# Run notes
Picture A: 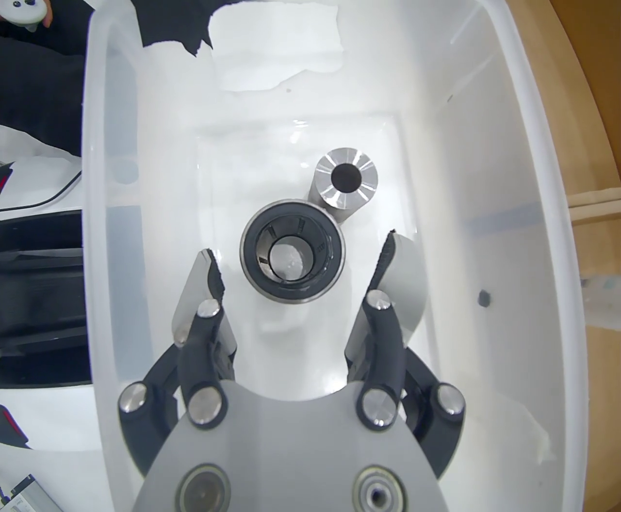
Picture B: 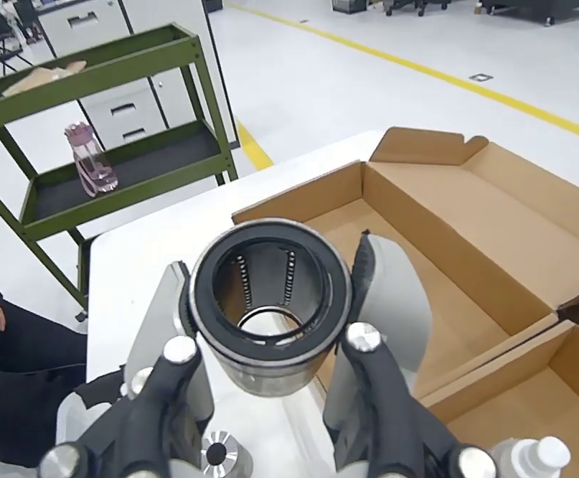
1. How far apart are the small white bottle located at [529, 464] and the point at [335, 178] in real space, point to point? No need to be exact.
I'd say 40 cm.
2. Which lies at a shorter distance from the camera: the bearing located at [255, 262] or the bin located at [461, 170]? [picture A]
It looks like the bearing is nearer.
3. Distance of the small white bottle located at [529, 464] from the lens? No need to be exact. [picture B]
Roughly 17 cm from the viewpoint.
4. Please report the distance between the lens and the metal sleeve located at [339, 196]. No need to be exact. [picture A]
It's about 14 cm away.
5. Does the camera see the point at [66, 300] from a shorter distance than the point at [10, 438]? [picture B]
no
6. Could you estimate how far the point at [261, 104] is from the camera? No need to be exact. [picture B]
252 cm.
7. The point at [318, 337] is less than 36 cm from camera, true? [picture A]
yes
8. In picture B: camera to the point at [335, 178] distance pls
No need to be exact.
I'd say 51 cm.
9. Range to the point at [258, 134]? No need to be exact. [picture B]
220 cm from the camera.
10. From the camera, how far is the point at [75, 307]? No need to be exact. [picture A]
Estimated at 45 cm.
